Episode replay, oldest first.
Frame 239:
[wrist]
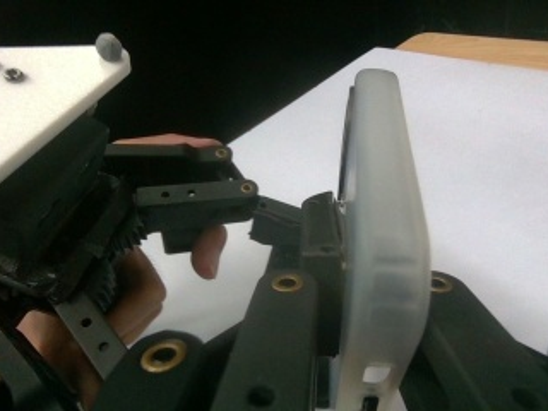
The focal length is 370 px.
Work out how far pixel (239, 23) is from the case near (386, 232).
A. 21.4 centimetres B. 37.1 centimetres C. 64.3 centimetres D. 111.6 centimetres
D
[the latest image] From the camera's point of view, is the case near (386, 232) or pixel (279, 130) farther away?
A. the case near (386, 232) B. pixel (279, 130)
B
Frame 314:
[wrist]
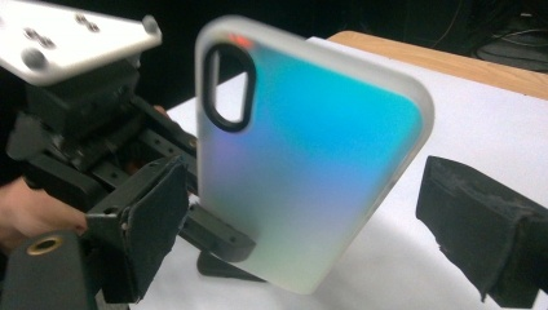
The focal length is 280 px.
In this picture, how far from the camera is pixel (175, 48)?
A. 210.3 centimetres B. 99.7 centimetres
B
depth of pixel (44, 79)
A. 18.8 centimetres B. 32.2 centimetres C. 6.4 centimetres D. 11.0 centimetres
D
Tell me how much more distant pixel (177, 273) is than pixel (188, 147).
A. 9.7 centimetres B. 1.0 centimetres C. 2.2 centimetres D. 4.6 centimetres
A
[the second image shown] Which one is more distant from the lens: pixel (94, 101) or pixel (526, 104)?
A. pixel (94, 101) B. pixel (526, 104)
B
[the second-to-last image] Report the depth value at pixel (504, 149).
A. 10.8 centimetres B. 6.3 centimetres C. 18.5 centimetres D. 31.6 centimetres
D
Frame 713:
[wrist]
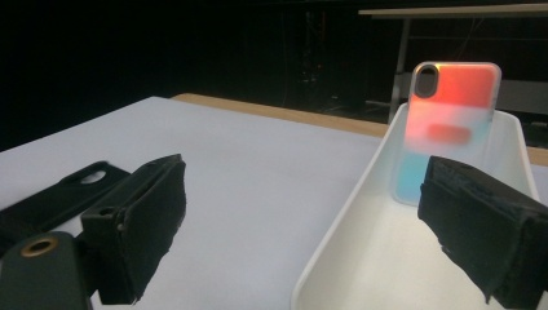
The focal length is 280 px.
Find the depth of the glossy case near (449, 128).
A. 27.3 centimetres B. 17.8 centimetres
A
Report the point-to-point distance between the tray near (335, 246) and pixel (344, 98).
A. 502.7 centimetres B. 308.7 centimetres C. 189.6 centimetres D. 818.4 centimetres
C
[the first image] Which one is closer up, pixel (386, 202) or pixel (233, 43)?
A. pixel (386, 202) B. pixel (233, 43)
A
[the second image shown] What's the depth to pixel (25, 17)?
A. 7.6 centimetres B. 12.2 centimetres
B
